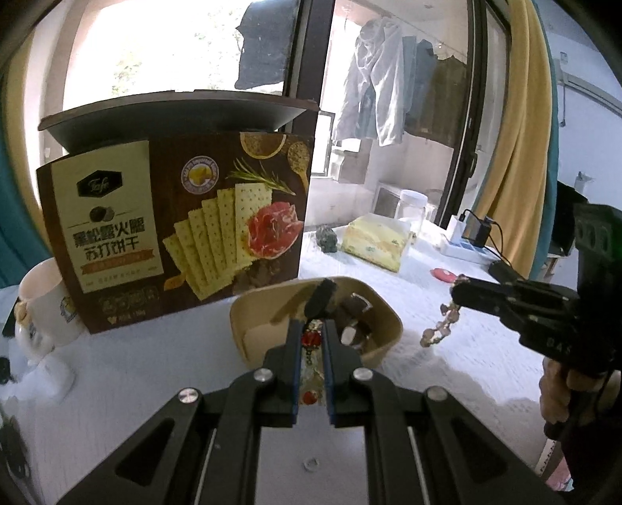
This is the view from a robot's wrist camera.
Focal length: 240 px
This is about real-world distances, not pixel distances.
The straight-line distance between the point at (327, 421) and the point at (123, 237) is 0.269 m.
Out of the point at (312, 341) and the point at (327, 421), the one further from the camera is the point at (327, 421).
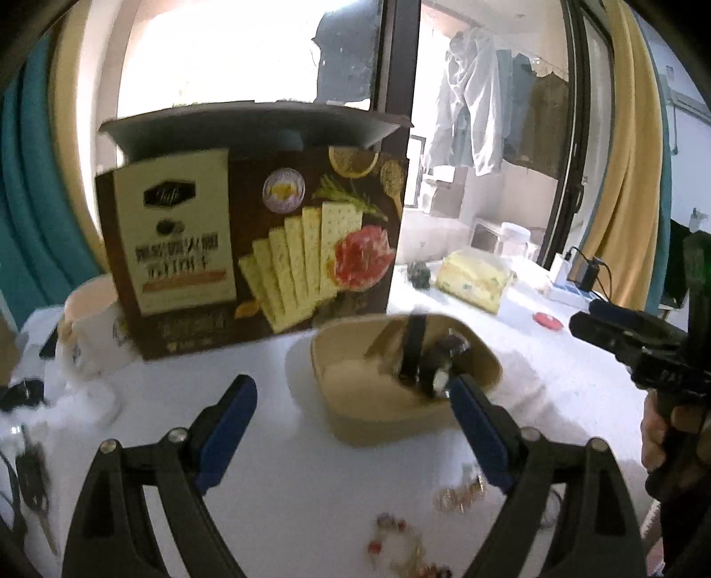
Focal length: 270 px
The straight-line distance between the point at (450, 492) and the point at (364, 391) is 0.125 m.
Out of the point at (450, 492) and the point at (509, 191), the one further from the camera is the point at (509, 191).
